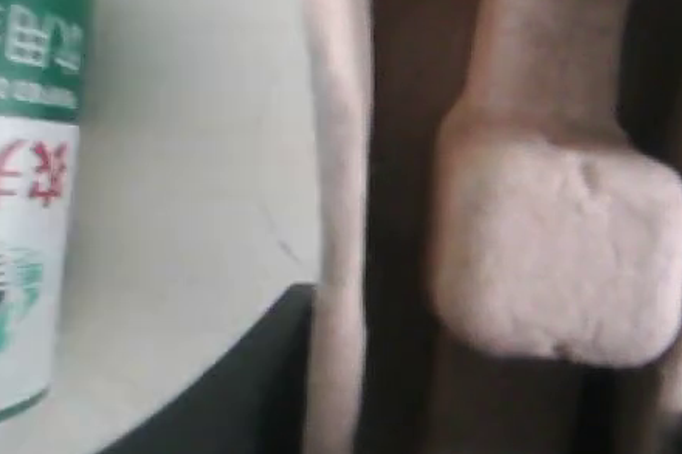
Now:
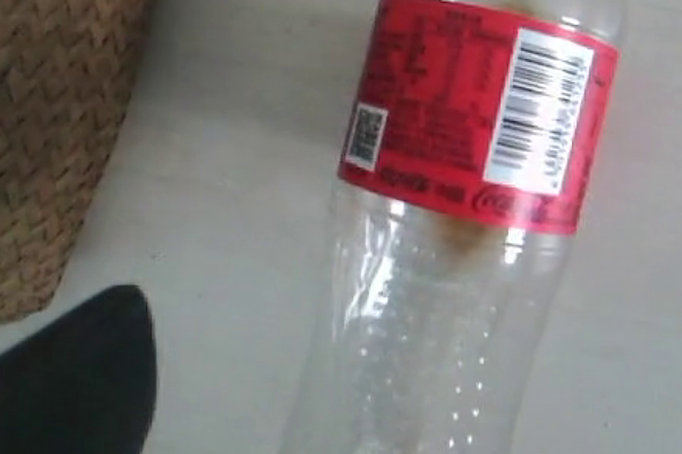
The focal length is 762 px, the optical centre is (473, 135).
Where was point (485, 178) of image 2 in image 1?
out of view
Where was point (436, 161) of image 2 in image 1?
out of view
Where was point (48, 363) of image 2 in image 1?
on the gripper
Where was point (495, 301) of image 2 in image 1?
out of view
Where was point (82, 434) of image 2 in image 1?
on the gripper
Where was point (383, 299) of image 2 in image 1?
out of view
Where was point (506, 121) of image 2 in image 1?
out of view
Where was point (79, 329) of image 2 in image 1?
on the gripper
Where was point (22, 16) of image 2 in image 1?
out of view
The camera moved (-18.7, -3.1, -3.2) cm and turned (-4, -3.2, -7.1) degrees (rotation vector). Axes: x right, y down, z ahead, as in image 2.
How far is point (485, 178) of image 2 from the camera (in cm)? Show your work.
Match in image 1: out of view, so can't triangulate
Depth ≈ 16.6 cm
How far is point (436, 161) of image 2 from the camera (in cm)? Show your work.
Match in image 1: out of view, so can't triangulate
Depth ≈ 16.7 cm
